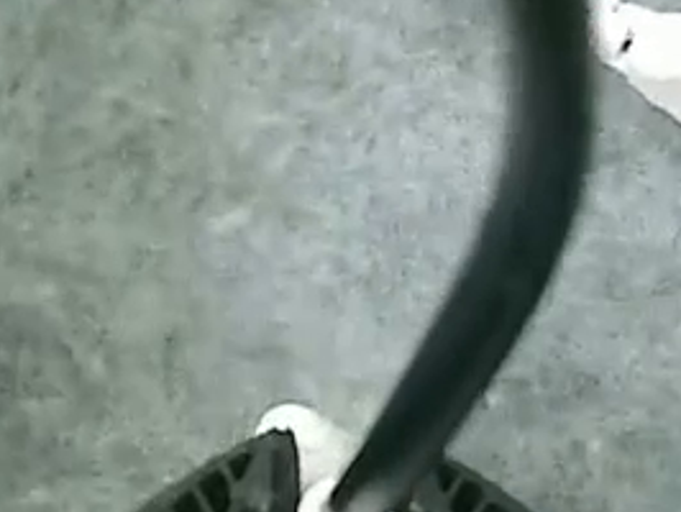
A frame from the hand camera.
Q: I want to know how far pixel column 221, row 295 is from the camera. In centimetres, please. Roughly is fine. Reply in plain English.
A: From where the picture was taken, pixel column 221, row 295 is about 17 cm away.
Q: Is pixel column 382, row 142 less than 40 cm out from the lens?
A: yes
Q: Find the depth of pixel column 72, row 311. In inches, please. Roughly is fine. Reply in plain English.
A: The camera is separated from pixel column 72, row 311 by 7 in.
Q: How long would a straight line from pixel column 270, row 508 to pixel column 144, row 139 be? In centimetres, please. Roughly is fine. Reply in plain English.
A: Measured in 3D, the distance from pixel column 270, row 508 to pixel column 144, row 139 is 7 cm.
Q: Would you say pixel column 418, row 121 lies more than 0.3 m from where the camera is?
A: no
